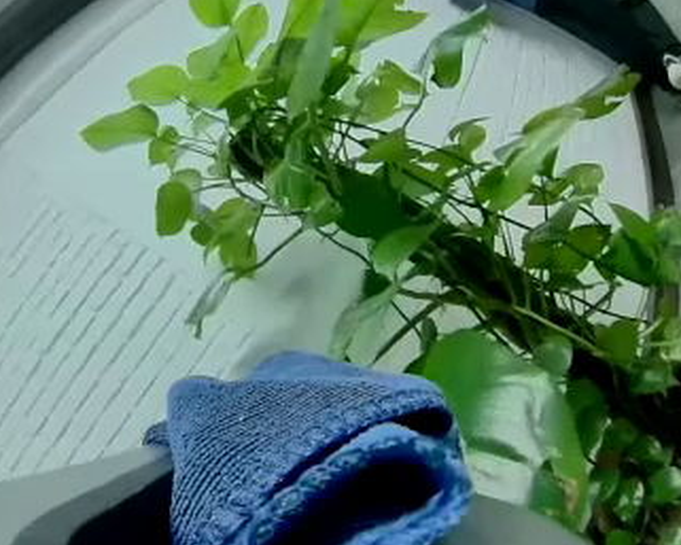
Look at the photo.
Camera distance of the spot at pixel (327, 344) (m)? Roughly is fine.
about 0.83 m
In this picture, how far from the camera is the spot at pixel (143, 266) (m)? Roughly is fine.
about 0.81 m
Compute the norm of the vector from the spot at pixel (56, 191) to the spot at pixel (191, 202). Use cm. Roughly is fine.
about 78 cm
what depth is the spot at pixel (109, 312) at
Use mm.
about 747 mm
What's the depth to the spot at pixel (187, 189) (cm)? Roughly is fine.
about 58 cm
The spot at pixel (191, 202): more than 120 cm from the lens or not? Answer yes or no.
no
